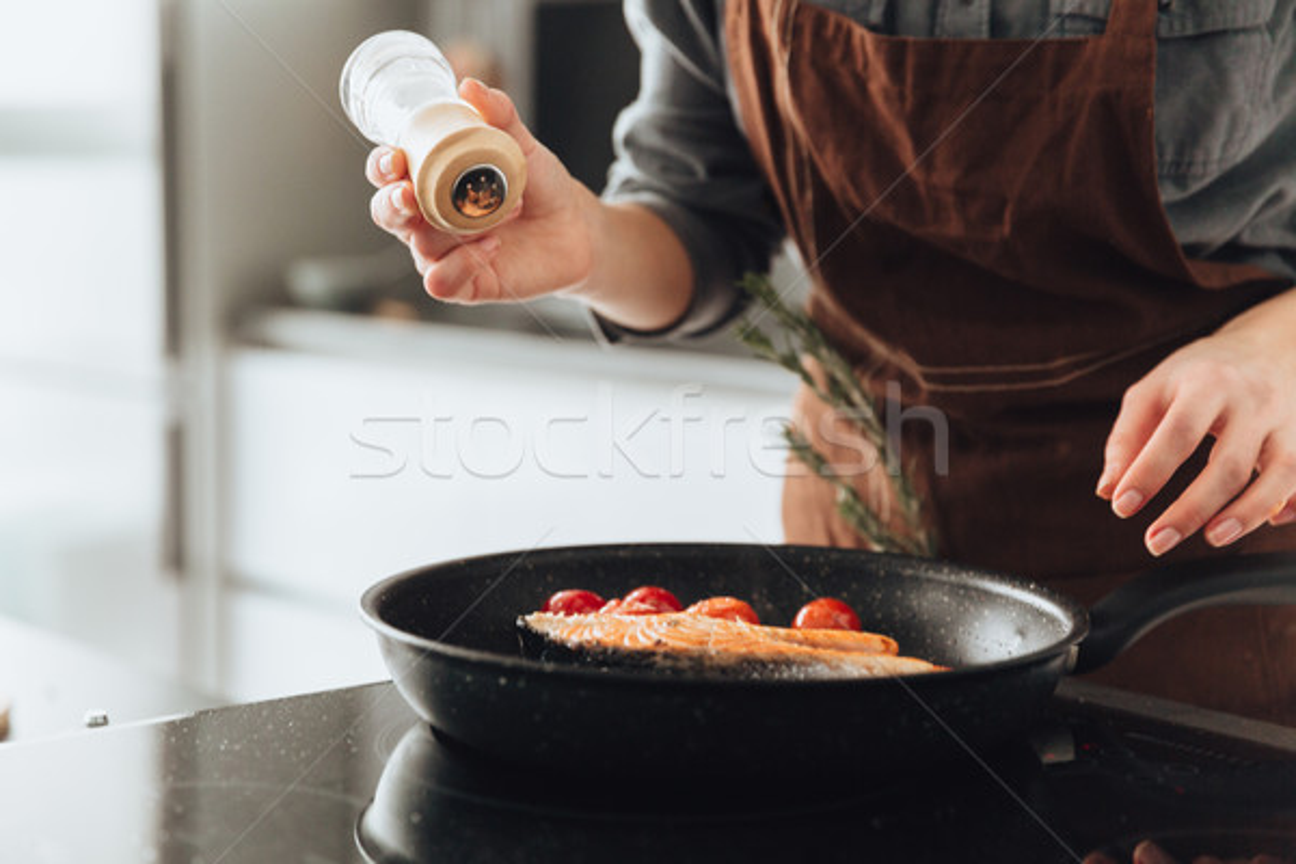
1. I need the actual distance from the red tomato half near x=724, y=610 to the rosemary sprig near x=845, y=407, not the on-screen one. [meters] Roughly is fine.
Close to 0.32 m.
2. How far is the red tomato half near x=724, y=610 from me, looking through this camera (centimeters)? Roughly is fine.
Somewhere near 95 cm.
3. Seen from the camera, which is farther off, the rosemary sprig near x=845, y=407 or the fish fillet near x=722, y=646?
The rosemary sprig, I'd say.
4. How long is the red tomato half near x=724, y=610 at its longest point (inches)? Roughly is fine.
1 in.
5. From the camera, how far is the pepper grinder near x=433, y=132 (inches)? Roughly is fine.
The depth is 36 in.
